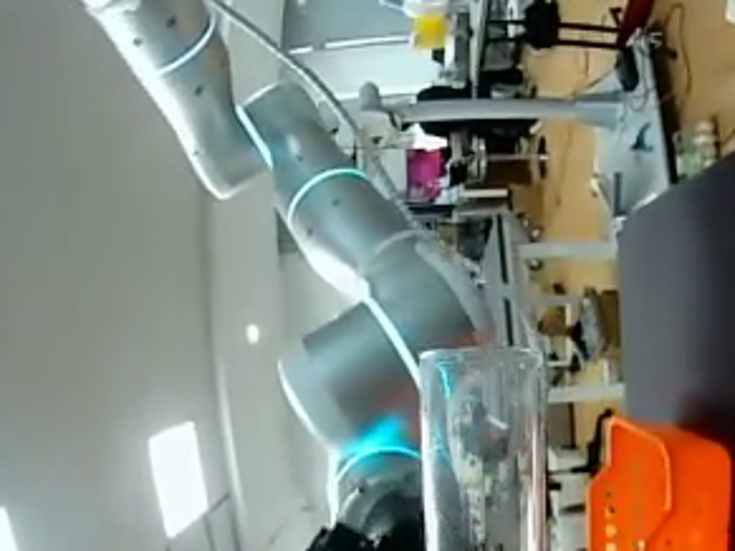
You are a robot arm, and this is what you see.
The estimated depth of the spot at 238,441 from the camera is 389 cm.
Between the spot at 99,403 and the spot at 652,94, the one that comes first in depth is the spot at 652,94.
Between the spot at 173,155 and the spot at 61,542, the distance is 252 cm.
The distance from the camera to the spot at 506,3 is 388 cm.
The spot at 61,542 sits 184 cm from the camera.
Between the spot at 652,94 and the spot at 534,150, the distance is 257 cm.
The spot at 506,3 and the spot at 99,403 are 394 cm apart.
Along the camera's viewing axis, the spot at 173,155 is 351 cm out.
